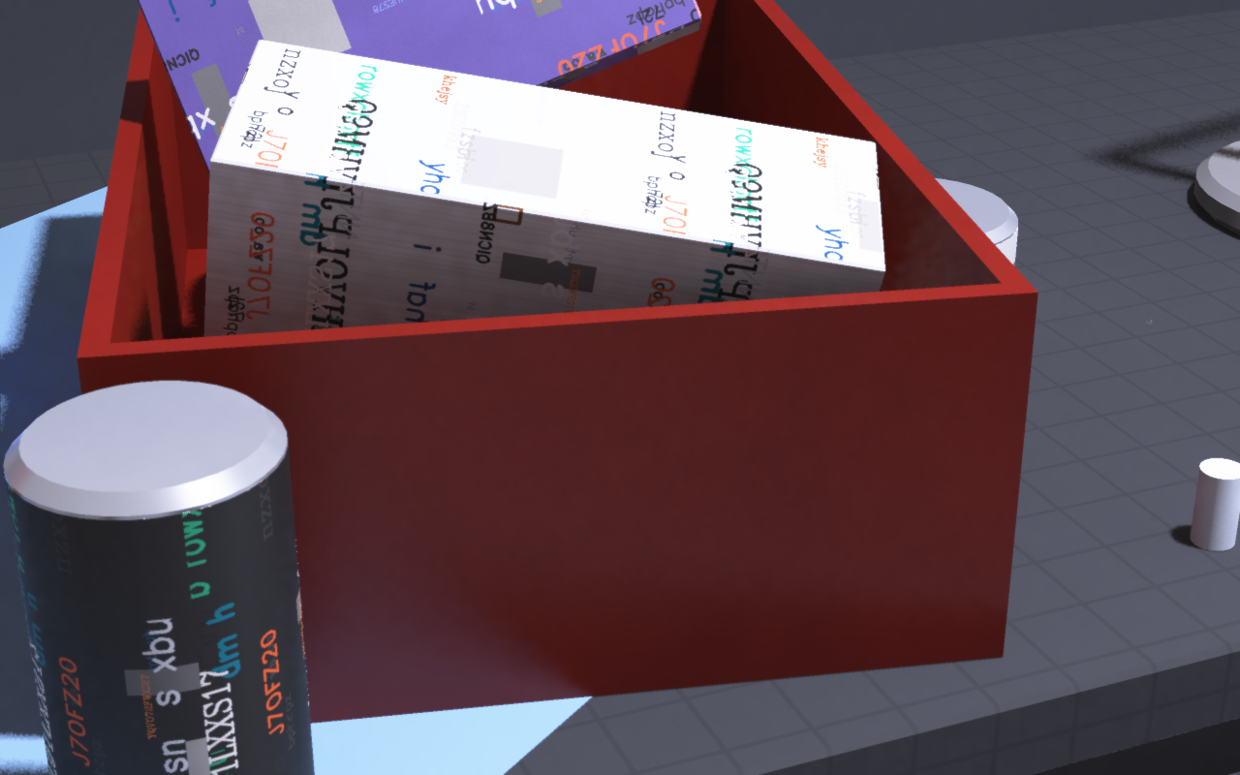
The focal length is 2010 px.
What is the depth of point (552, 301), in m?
0.581
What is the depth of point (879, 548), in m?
0.587
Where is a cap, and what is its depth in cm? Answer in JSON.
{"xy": [1217, 505], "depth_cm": 66.1}
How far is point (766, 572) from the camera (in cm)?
58.4
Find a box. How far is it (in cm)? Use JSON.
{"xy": [511, 201], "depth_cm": 56.3}
